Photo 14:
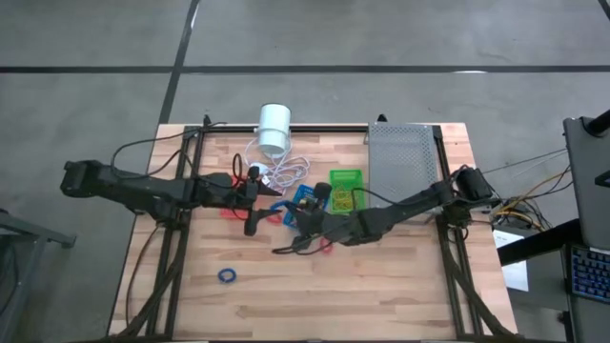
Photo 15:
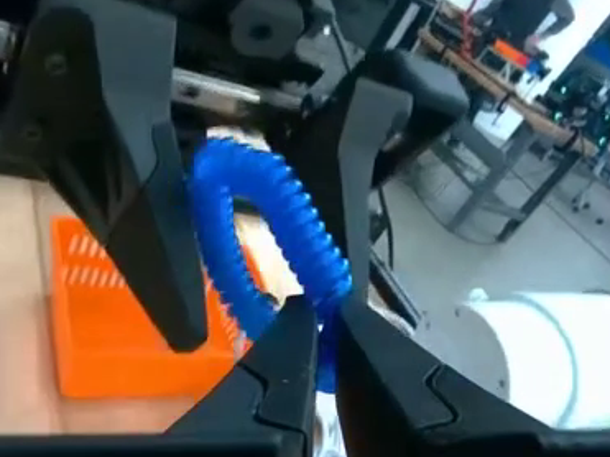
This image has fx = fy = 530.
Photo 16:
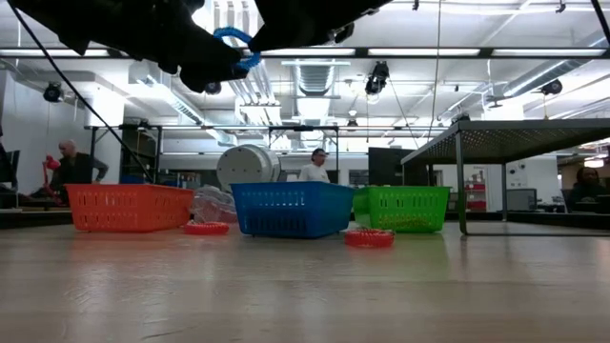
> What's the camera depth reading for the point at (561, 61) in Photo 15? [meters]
3.713 metres
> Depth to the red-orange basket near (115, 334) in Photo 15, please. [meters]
0.364 metres
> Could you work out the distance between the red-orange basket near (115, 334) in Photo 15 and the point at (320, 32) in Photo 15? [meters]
0.271 metres
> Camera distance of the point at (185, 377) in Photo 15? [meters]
0.327 metres
